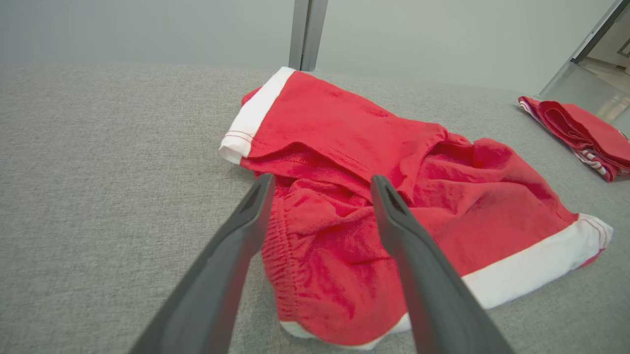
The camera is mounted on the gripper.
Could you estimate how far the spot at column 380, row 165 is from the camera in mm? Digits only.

187

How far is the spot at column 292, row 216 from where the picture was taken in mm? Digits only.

139

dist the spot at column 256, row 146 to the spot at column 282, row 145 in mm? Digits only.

19

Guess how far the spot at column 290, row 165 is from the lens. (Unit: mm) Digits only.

171

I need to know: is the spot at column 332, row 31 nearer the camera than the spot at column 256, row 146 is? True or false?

false

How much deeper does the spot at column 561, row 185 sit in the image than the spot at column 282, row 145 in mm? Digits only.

98

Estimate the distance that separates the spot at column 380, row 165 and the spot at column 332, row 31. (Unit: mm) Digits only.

546

